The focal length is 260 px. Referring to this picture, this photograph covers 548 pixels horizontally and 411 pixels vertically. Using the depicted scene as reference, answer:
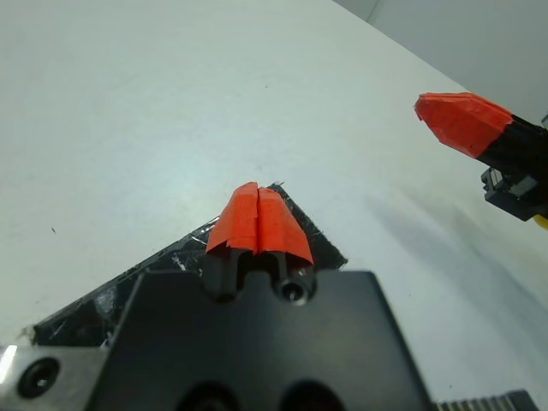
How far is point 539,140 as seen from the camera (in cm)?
15.0
